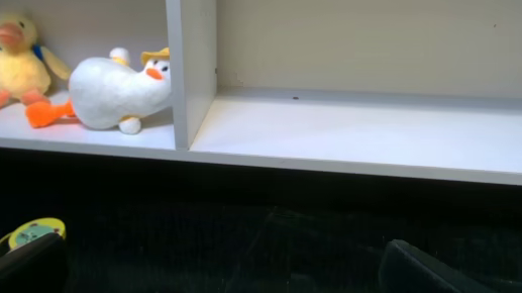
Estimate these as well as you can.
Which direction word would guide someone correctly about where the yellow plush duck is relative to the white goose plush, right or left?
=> Left
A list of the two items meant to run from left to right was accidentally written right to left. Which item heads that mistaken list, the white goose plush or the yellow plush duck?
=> The white goose plush
